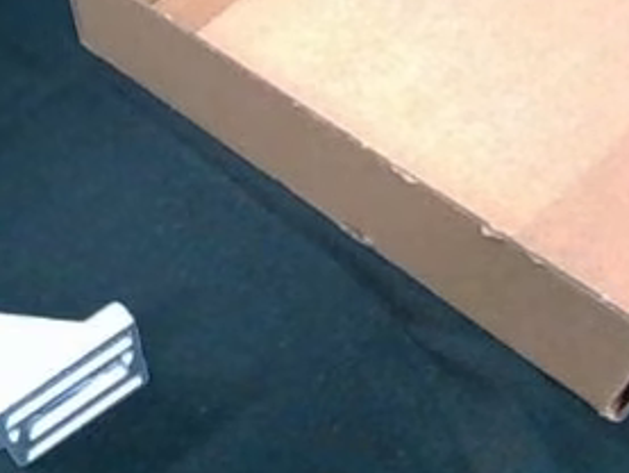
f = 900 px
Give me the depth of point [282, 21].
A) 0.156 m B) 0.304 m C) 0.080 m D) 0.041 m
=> B) 0.304 m
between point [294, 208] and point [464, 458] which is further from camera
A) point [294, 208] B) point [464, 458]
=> A) point [294, 208]
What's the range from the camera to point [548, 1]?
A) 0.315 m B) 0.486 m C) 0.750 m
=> A) 0.315 m
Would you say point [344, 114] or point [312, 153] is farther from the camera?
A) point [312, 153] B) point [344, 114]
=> B) point [344, 114]
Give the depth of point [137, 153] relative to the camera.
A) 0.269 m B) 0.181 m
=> A) 0.269 m
